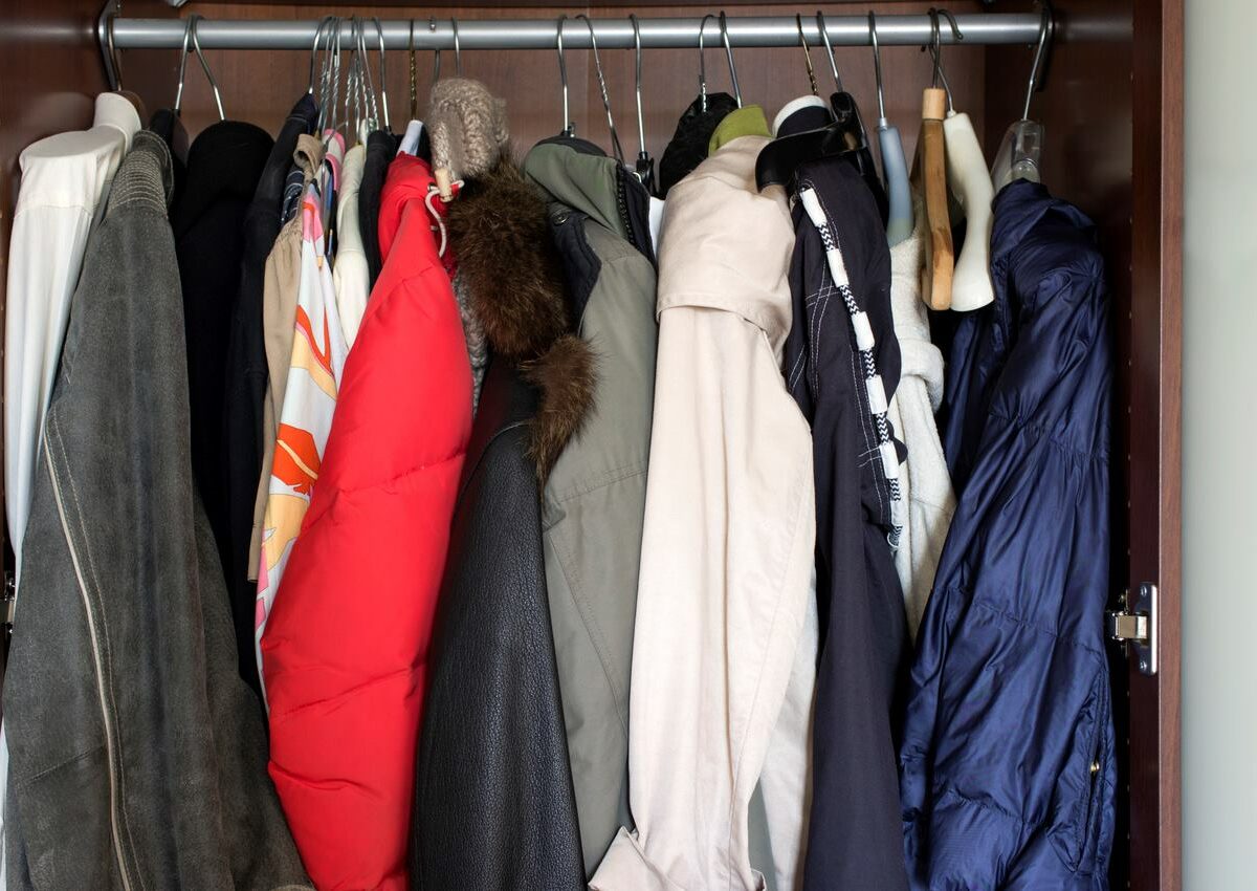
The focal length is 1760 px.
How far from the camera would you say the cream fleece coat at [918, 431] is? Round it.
The estimated depth of the cream fleece coat at [918, 431] from the camera is 155 centimeters.
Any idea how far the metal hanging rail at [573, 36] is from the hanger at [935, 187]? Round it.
The metal hanging rail at [573, 36] and the hanger at [935, 187] are 36 centimeters apart.
